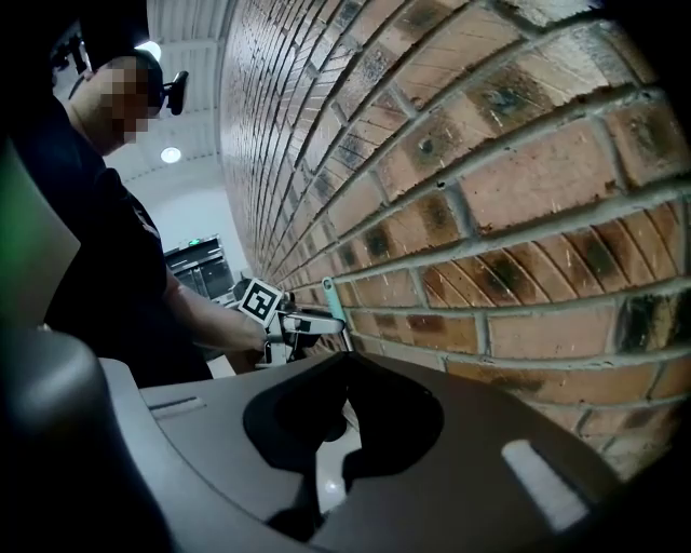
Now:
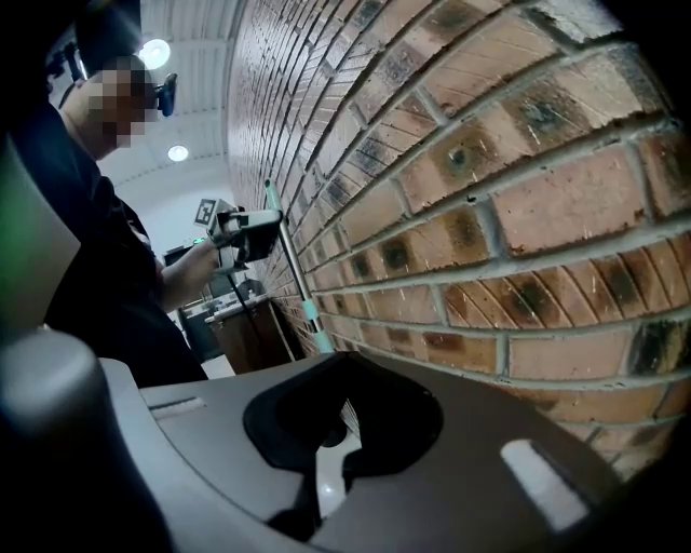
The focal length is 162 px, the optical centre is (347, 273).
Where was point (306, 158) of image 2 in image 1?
[294, 155]
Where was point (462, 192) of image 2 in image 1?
[432, 179]
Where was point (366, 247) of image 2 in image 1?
[351, 237]
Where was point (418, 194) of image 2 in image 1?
[393, 184]
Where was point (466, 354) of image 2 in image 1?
[448, 335]
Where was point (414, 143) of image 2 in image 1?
[387, 136]
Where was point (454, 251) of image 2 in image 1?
[427, 234]
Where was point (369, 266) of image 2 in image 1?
[355, 255]
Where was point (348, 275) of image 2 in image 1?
[336, 266]
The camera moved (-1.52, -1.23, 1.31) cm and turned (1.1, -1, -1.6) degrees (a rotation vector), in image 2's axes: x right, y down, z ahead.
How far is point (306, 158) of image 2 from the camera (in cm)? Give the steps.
In image 1: (294, 155)
Lens distortion: too large to triangulate
Depth ≈ 27.4 cm
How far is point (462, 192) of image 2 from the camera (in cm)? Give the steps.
In image 1: (432, 179)
Lens distortion: too large to triangulate
Depth ≈ 10.7 cm
